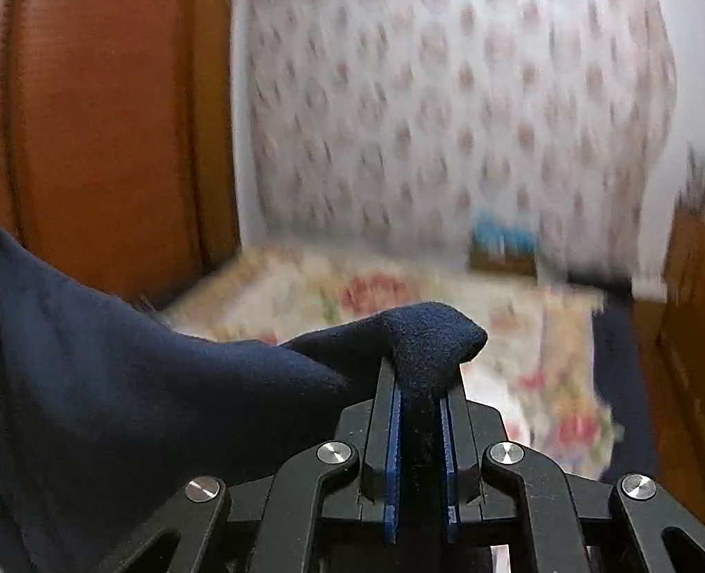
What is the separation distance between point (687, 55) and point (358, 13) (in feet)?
5.456

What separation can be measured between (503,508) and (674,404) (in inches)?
76.11

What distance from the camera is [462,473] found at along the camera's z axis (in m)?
0.083

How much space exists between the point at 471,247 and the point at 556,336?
3.245 ft

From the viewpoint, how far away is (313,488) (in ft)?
0.261

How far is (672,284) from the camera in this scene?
1643 millimetres

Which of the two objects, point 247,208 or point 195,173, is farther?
point 247,208

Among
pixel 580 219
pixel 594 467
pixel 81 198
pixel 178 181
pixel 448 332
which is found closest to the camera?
pixel 448 332

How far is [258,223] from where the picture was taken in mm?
2521

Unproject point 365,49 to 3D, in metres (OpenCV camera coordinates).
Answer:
(0.031, -1.180, 1.941)

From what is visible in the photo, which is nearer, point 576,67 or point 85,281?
point 85,281

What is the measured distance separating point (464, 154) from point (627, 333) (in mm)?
1172

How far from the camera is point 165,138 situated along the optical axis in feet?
4.009

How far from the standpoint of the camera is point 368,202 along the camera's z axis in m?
2.241

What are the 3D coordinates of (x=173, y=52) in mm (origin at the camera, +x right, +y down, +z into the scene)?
(-592, -709, 1137)

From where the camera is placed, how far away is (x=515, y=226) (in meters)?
2.013

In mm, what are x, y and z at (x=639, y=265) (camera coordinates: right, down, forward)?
(1431, -89, 1836)

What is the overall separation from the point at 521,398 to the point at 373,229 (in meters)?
1.523

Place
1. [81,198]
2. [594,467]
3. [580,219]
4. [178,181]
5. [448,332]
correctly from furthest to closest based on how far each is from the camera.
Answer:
[580,219], [178,181], [81,198], [594,467], [448,332]

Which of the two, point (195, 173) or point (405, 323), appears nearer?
point (405, 323)

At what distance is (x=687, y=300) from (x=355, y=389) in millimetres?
1955

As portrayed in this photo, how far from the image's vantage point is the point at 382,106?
202.8cm

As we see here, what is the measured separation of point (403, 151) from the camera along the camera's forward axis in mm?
2080
